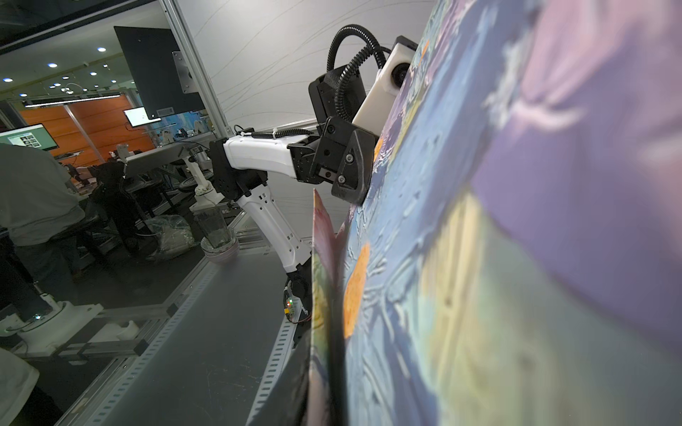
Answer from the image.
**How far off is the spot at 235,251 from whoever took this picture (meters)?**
The distance from the camera to the spot at 235,251 is 0.874m.

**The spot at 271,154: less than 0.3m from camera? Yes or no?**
no

